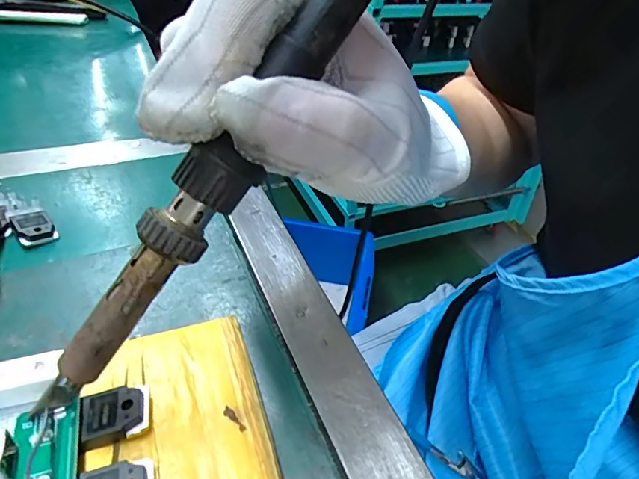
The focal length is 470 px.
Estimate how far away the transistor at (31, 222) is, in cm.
23.6
